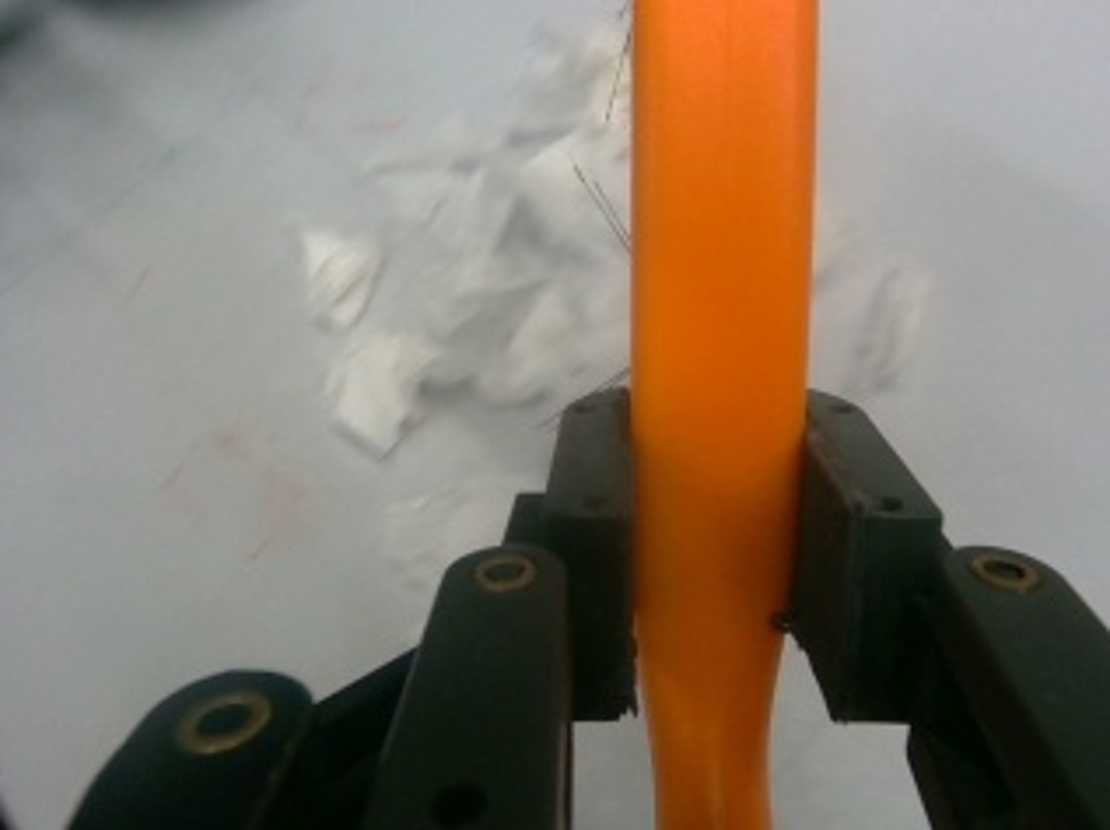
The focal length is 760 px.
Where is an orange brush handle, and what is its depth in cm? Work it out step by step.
Position in the image: (726, 40)
Opposite edges: (635, 409), (803, 409)
Span in pixels = 803 − 635 = 168 px
Actual span ≈ 2.0 cm
Distance from the camera = focal length × actual span ÷ span in pixels = 760 × 2.0 ÷ 168 = 9.0 cm
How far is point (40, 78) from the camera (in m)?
0.31
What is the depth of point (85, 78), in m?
0.31
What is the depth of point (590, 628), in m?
0.08
